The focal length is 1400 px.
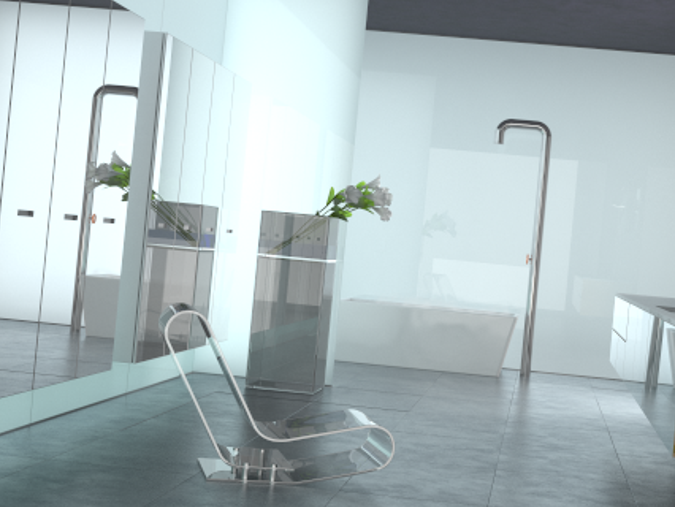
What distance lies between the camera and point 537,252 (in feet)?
50.2

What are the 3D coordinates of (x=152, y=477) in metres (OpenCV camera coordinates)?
(-0.94, 1.15, 7.31)

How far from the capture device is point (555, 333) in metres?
16.0

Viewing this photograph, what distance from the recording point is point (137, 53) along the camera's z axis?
29.0 feet

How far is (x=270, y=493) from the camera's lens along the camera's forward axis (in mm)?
7125

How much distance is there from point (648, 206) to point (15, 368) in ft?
33.1

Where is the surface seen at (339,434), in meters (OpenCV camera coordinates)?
(0.02, 1.22, 9.49)

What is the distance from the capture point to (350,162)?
492 inches

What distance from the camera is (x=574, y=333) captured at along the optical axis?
15995 mm

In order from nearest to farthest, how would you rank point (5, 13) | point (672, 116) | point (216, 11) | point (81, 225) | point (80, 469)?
point (5, 13), point (80, 469), point (81, 225), point (216, 11), point (672, 116)

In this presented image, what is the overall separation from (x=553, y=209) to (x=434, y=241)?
1420mm

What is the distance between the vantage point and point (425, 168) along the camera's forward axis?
16250mm

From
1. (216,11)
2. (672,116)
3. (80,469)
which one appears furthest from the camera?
(672,116)

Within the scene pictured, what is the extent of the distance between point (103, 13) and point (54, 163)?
1061 mm

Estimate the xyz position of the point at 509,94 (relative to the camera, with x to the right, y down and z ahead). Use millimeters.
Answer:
(1988, -1842, 16118)

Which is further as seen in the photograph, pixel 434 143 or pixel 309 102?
pixel 434 143

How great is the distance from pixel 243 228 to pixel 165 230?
279cm

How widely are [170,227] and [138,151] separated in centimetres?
74

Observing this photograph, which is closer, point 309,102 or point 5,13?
point 5,13

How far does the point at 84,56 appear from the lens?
25.9 feet

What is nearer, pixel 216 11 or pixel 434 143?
pixel 216 11

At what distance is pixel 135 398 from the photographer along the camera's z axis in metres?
10.5

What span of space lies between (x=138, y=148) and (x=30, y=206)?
2.22 m
